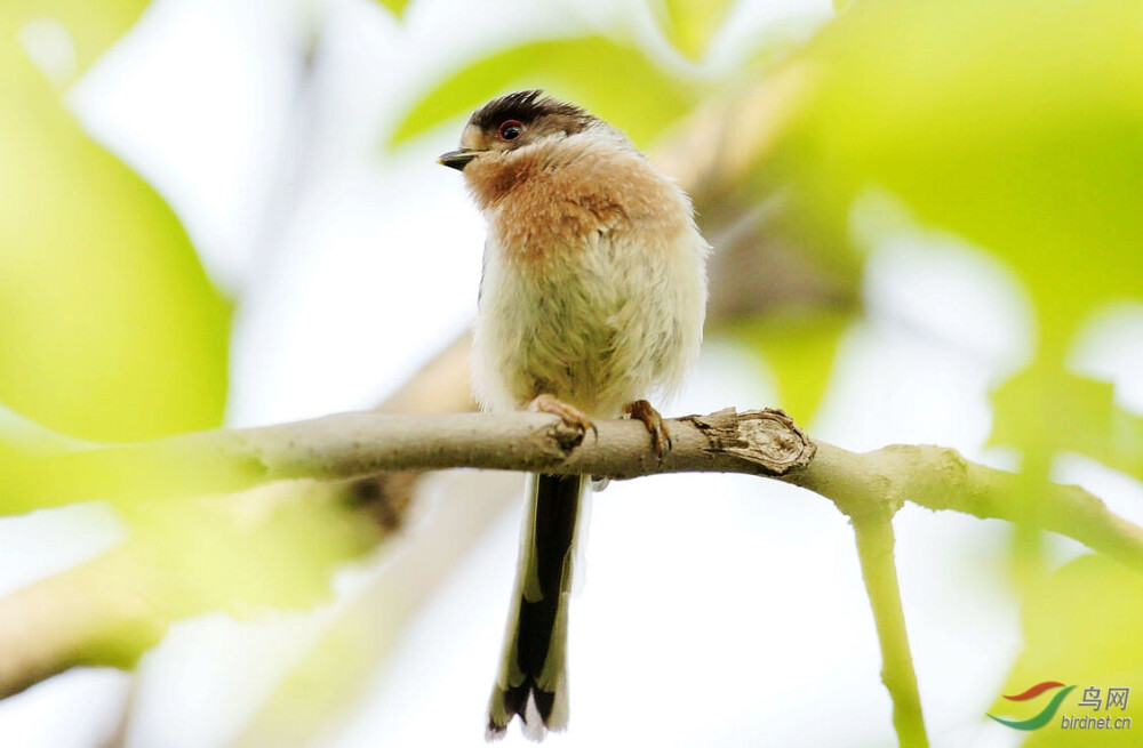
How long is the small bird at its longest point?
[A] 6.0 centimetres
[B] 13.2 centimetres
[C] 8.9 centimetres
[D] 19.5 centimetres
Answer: [B]
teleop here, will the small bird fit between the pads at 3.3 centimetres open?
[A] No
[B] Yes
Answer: [A]
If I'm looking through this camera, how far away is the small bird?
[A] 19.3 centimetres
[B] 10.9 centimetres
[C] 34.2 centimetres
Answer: [C]
